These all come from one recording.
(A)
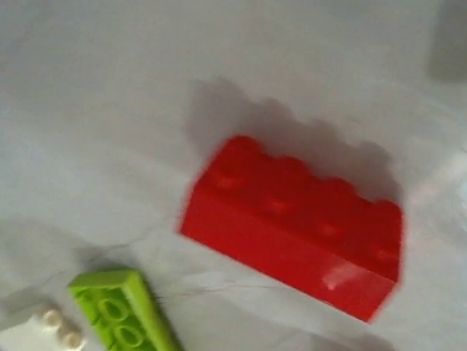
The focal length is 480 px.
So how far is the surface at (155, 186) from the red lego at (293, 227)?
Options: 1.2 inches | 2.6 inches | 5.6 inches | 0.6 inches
2.6 inches
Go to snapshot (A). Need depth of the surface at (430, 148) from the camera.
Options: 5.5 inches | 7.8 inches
5.5 inches
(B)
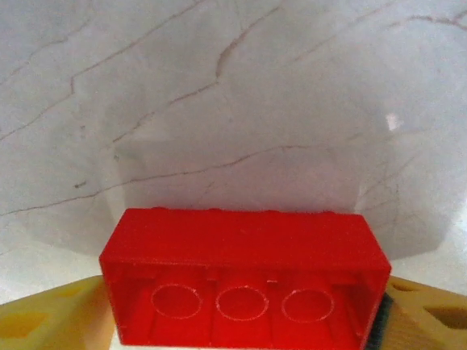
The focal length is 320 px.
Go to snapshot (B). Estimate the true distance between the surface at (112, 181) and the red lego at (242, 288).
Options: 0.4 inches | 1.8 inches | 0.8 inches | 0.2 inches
1.8 inches
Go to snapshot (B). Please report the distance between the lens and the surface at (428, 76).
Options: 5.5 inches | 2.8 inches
2.8 inches
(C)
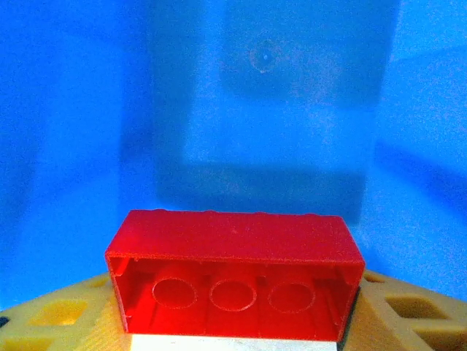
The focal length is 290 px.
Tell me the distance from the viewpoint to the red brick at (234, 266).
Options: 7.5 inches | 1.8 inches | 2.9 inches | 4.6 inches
2.9 inches
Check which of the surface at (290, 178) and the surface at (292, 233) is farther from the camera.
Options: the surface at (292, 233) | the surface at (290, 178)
the surface at (290, 178)
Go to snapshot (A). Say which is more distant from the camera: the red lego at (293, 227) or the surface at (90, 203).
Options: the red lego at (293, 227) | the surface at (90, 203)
the surface at (90, 203)
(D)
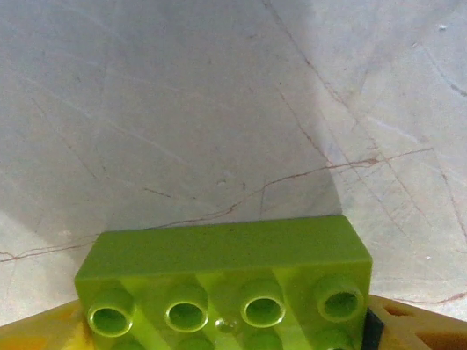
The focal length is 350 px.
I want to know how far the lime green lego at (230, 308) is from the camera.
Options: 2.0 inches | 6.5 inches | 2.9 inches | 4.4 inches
2.9 inches
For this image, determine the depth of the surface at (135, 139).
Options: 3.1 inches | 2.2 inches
3.1 inches
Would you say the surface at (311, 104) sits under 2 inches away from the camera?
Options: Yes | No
No
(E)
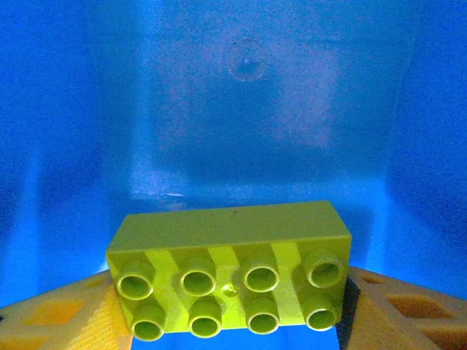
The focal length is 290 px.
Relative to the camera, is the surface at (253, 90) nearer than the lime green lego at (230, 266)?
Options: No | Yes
No
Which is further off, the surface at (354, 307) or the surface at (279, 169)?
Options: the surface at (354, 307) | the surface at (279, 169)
the surface at (279, 169)
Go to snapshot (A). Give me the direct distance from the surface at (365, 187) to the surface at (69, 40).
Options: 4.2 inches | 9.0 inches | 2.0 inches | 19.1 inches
4.2 inches
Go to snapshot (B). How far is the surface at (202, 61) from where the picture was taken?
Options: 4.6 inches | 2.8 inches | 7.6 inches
2.8 inches
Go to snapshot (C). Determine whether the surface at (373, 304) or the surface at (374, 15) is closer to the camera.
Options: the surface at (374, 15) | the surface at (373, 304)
the surface at (373, 304)
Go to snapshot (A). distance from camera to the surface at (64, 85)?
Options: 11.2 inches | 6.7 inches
6.7 inches
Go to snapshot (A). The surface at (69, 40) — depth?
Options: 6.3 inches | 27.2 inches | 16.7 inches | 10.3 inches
6.3 inches
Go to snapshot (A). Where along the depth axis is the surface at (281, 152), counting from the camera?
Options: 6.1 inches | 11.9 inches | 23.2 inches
6.1 inches
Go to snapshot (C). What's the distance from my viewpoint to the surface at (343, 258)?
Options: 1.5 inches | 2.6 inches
2.6 inches
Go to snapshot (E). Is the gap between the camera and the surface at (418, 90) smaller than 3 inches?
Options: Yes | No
No
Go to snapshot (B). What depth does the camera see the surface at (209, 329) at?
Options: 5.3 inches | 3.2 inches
3.2 inches
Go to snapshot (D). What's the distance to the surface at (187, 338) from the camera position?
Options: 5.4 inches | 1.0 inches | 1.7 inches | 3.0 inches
3.0 inches
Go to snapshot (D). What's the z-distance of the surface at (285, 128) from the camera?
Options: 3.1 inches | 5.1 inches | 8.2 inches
3.1 inches
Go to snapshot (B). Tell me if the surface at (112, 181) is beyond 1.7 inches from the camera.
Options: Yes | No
Yes
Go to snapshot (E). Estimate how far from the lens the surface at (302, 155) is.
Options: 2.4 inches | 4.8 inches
4.8 inches
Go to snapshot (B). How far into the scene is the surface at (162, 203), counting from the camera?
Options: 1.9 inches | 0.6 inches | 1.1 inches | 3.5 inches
3.5 inches
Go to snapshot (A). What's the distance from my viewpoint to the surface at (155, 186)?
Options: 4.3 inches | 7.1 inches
7.1 inches
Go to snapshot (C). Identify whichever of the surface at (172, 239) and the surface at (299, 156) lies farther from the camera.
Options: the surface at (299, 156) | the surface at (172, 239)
the surface at (299, 156)
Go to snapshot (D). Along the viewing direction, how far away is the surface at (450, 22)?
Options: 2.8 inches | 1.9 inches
2.8 inches
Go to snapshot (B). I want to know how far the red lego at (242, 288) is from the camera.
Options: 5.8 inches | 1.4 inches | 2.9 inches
2.9 inches
